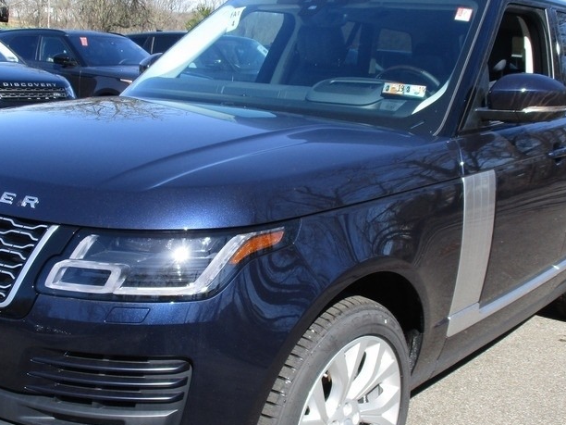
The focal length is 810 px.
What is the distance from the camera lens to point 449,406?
382 cm

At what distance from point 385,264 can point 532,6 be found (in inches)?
77.2

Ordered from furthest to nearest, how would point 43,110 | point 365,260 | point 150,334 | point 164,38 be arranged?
point 164,38, point 43,110, point 365,260, point 150,334

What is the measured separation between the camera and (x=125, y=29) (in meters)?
35.2

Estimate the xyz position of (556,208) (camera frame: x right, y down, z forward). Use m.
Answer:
(1.29, -0.02, 3.90)

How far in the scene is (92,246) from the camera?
215 cm

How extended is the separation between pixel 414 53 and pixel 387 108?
13.4 inches

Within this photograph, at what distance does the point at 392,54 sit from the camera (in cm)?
349

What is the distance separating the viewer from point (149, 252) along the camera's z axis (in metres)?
2.14

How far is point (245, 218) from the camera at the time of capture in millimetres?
2205

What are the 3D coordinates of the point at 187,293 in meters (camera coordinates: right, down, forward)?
(-0.25, 0.21, 2.11)

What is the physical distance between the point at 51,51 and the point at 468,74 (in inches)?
406

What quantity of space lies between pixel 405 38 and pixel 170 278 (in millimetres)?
1858

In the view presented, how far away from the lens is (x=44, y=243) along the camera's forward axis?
2166mm

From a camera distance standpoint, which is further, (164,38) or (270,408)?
(164,38)

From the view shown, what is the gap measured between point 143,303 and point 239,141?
0.77 meters

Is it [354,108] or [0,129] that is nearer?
[0,129]

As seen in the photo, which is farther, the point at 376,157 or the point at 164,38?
the point at 164,38

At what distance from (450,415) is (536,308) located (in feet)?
2.55

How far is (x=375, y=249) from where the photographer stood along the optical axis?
8.36 feet

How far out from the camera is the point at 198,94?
3.63m

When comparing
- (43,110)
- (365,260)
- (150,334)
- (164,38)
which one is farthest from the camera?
(164,38)

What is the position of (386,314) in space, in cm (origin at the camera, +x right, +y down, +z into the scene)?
(34, 33, 267)
